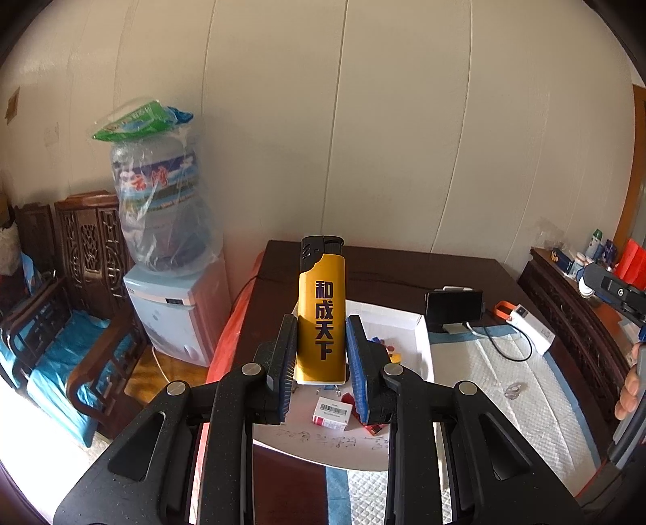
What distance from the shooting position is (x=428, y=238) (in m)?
0.779

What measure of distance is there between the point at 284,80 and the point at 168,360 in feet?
3.202

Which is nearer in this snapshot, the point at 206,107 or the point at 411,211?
the point at 206,107

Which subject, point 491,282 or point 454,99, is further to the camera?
point 491,282

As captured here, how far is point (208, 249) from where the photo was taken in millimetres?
645

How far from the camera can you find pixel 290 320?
0.111m

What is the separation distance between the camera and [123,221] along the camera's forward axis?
0.480 meters

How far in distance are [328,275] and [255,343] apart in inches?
13.72

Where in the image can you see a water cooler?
(178, 311)

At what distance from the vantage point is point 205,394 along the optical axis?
0.068 meters

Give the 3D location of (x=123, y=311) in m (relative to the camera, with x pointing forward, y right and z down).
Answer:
(0.662, -0.688, 0.164)

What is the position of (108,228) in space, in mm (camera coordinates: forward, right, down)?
(691, -805, -137)

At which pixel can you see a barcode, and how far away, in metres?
(333,408), 0.295 metres

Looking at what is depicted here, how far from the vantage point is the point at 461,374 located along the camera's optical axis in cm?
37.9

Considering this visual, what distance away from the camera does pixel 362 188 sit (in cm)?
69.4

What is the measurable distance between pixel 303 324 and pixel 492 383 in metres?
0.464

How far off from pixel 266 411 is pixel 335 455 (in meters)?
0.288

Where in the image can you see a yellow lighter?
[321,319]

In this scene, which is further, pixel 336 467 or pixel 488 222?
pixel 488 222

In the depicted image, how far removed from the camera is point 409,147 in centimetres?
62.5
